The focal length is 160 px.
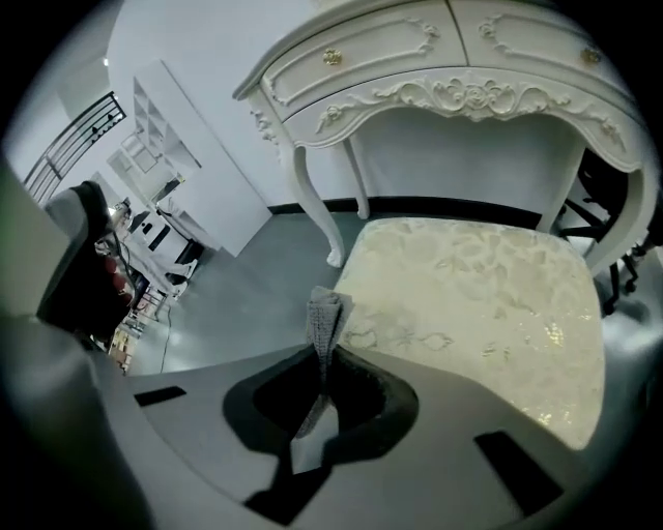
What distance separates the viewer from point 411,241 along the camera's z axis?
175 mm

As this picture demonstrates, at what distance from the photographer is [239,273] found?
1.18 meters

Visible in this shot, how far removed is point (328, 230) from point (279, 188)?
2.831 ft

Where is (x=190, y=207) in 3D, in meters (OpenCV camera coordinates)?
(-1.079, -0.470, 0.936)

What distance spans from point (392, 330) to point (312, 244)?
91.7cm

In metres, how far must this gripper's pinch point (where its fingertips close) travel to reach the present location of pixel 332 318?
0.03

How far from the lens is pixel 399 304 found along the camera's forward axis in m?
0.14

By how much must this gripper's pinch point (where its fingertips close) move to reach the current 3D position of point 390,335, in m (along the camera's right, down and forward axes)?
(0.060, 0.007, 0.019)

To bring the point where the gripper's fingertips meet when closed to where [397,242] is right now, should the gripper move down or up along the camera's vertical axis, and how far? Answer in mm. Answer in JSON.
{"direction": "up", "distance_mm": 84}

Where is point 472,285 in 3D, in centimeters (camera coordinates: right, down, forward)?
(13.6, 1.6, 11.7)

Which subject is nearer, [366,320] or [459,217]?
[366,320]

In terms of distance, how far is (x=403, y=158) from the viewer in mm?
591

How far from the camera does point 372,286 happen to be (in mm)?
163

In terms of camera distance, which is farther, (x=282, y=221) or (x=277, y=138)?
(x=282, y=221)

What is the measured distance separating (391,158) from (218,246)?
1.94 metres

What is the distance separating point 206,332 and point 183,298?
0.91m

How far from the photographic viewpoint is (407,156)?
574 millimetres

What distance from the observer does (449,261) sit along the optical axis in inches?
5.52

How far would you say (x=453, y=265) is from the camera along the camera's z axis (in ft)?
0.45

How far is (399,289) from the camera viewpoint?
147 millimetres

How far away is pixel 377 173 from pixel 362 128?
233 millimetres

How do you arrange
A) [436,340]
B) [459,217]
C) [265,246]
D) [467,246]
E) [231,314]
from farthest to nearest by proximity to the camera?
[265,246] > [231,314] > [459,217] > [467,246] > [436,340]

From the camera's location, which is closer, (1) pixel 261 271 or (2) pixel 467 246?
(2) pixel 467 246

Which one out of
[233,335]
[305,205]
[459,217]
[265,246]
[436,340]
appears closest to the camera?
[436,340]

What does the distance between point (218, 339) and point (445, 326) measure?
4.075ft

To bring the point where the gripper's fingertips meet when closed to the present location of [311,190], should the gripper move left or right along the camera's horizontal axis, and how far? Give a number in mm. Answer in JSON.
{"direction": "left", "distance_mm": 51}

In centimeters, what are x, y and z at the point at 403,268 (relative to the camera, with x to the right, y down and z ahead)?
(8.0, 0.1, 15.9)
